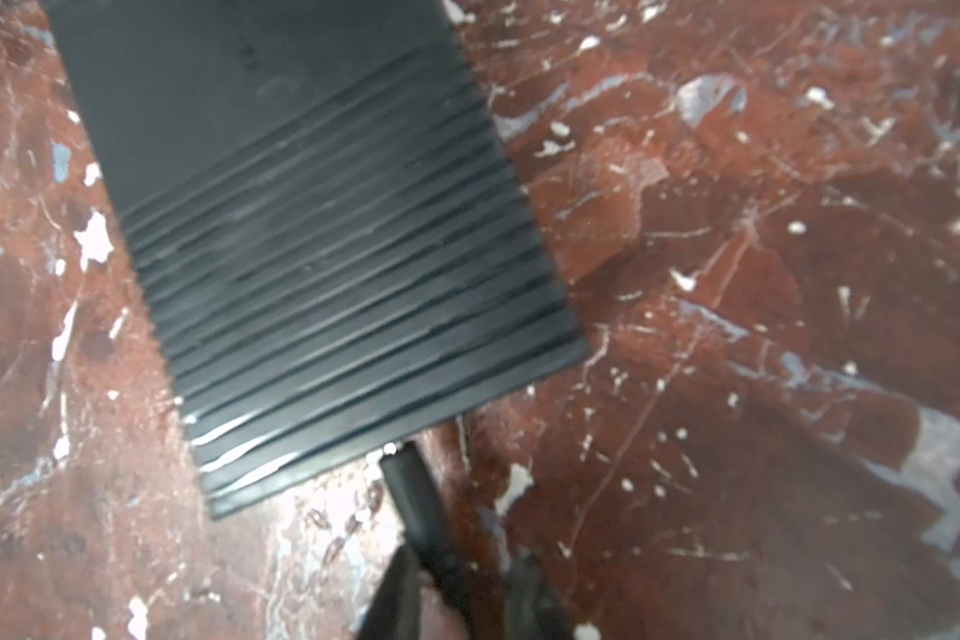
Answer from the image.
Align with the box at (280, 151): left or right? Answer: Left.
Distance the end effector must still advance to draw level with the box at (280, 151)? Answer: Approximately 2.2cm.
to point at the plug at (414, 494) how must the gripper move in left right and up down Answer: Left by 0.7cm and up by 1.1cm.
by how far is the box at (280, 151) above or below the gripper axis in the wrist cam image Answer: Up by 6.7cm.
